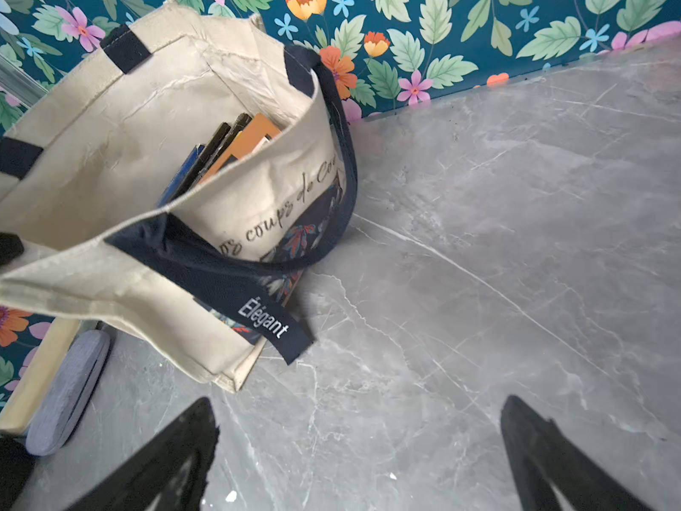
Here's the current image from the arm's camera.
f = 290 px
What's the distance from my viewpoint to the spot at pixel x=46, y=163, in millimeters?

Approximately 286 mm.

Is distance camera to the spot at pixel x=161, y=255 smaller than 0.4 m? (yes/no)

Yes.

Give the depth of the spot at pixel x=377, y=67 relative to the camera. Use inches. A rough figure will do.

Approximately 18 in.

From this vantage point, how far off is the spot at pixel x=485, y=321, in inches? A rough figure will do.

Approximately 11 in.

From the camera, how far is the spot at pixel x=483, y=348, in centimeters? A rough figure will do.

Approximately 28 cm.

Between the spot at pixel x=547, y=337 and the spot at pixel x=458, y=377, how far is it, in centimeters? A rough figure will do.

Approximately 9 cm.

